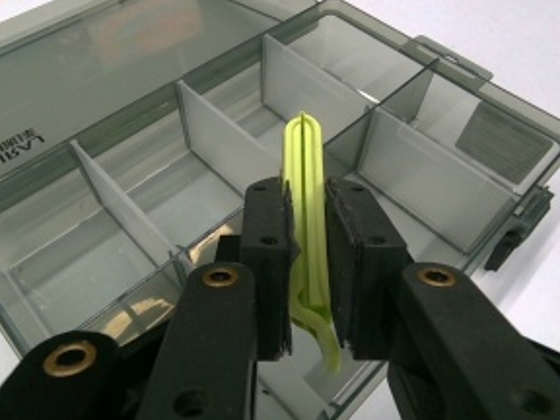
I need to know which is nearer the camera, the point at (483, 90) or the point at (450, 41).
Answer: The point at (483, 90).
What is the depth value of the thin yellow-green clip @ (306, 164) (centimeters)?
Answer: 9.9 centimetres.
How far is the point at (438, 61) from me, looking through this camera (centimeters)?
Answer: 19.3 centimetres.
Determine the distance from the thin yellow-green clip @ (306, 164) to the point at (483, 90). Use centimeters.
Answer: 12.9 centimetres.
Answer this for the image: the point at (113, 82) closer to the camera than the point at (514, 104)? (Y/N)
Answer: N.
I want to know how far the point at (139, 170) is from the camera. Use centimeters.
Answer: 19.4 centimetres.
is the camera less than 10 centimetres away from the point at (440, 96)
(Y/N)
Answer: N.
